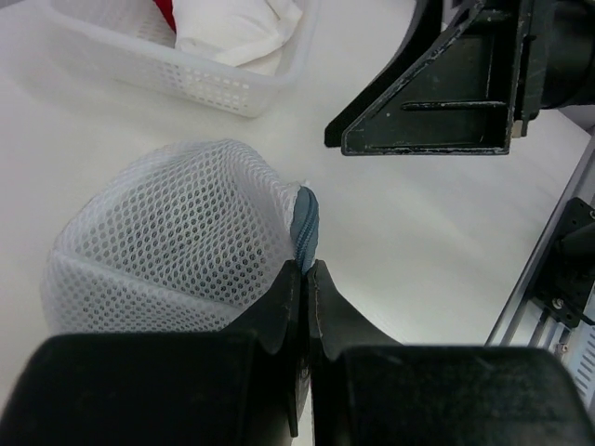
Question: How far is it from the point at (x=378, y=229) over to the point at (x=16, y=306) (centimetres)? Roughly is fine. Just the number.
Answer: 37

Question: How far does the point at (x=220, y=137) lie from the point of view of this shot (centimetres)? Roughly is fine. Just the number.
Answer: 44

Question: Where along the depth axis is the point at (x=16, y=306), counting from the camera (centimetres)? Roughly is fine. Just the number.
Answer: 32

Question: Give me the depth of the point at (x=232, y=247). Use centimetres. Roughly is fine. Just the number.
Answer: 16

